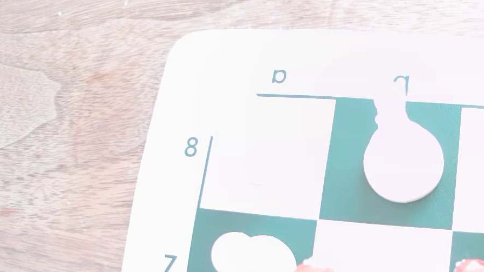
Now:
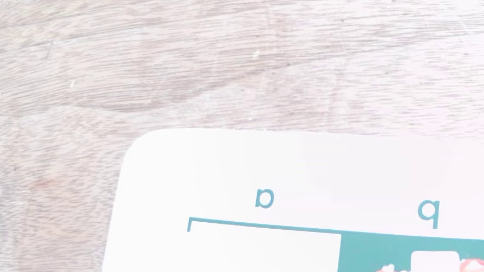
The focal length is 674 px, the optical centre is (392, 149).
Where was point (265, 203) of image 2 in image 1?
[279, 79]
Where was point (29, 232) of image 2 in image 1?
[85, 115]
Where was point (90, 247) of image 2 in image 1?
[137, 121]
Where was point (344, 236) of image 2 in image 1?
[338, 100]
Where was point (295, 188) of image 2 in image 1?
[302, 68]
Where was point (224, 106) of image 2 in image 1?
[250, 14]
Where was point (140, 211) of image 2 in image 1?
[181, 90]
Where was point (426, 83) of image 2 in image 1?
out of view
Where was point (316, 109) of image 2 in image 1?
[320, 14]
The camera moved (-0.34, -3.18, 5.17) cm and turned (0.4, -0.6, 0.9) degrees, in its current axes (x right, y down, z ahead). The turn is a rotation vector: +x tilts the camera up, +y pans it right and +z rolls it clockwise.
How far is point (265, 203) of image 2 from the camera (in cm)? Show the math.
Same point in image 1: (279, 79)
Lens distortion: small
Corrected for the turn = (279, 79) rotated by (-0.4, 0.6, -0.9) degrees = (285, 86)
Shift in y = 86 - 203 = -117 px
Pixels from centre = 86 - 149 = -63 px
Depth = (focal length * move down - pixels from centre * move ahead) / shift = (674 * (-3.18) - (-63) * 5.17) / (-117) = (-2143.32 - (-325.71)) / (-117) = -1817.61 / (-117) = 15.5 cm
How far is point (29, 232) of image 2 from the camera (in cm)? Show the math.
Same point in image 1: (85, 115)
Lens distortion: too large to triangulate
Estimated depth: about 15.8 cm
